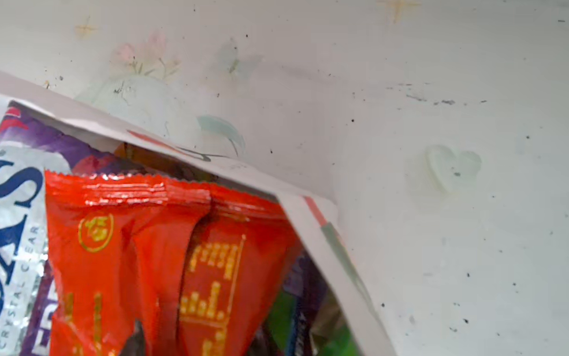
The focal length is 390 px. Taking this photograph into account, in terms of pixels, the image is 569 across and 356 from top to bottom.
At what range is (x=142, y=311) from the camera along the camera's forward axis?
3.69 inches

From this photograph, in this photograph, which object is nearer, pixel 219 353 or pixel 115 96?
pixel 219 353

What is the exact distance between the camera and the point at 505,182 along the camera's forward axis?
32.8cm

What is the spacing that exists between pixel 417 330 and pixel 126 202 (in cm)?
26.6

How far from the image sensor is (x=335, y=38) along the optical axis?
1.181 feet

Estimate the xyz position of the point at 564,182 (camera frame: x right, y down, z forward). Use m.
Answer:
(0.184, -0.001, 0.324)

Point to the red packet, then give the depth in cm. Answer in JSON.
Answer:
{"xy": [125, 246], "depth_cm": 10.4}

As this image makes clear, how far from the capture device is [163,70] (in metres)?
0.379

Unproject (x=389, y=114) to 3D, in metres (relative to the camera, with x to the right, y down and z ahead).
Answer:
(0.080, -0.050, 0.344)

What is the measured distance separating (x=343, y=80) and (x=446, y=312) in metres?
0.179

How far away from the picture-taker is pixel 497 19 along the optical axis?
34.6 centimetres

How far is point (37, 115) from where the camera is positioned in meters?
0.132

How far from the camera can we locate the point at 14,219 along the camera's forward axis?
0.116 metres

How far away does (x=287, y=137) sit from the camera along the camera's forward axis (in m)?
0.352

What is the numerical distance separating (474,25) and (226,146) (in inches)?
8.70

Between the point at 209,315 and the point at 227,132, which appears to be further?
the point at 227,132

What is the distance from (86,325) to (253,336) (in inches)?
1.87
